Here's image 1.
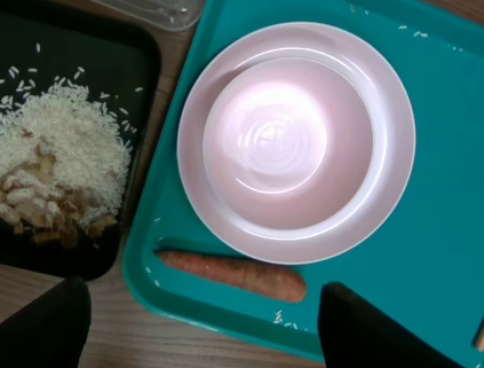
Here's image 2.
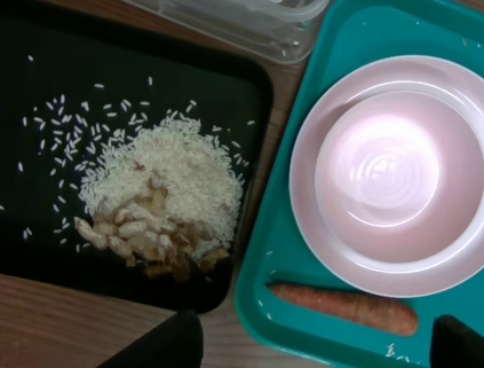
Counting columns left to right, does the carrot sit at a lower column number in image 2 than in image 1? no
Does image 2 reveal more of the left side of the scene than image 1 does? yes
